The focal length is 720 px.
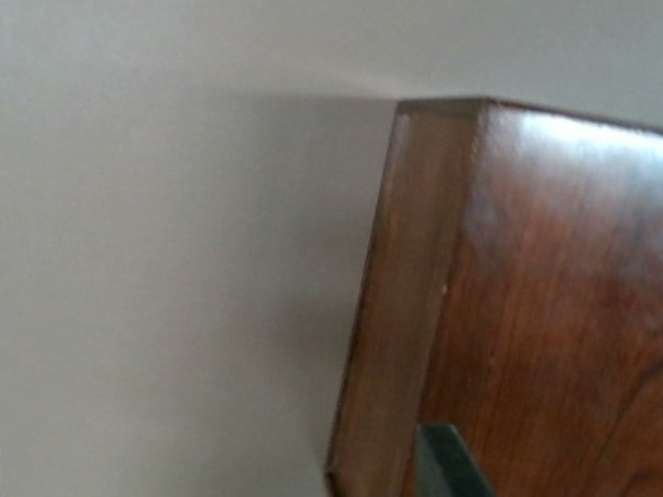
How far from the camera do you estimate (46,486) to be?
642 mm

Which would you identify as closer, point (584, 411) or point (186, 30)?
point (584, 411)

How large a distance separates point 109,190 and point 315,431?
0.29 metres

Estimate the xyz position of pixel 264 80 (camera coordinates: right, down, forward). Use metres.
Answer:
(-0.058, -0.144, 0.598)

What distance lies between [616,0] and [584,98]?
8.7 cm

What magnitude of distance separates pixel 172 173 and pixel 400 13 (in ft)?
0.78

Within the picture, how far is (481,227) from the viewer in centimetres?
42.5

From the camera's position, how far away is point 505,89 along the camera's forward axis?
629 millimetres

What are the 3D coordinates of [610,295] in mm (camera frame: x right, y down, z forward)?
(163, 27, 444)

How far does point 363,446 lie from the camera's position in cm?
55.6

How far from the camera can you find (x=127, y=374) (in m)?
0.63

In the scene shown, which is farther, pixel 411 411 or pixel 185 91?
pixel 185 91

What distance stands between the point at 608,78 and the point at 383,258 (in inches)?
10.27

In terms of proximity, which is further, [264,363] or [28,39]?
[264,363]

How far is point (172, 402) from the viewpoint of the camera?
64.2 cm

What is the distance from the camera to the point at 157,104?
589 mm

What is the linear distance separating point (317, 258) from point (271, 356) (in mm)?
97

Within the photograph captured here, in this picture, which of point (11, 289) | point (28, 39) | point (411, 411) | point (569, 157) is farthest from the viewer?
point (11, 289)

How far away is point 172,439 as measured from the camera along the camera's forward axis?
2.130 feet

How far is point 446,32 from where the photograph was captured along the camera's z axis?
612 mm

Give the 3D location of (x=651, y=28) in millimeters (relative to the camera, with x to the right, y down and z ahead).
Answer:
(275, -192, 636)

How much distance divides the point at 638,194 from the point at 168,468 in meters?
0.46

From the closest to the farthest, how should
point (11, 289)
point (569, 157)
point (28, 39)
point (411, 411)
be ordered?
1. point (569, 157)
2. point (411, 411)
3. point (28, 39)
4. point (11, 289)
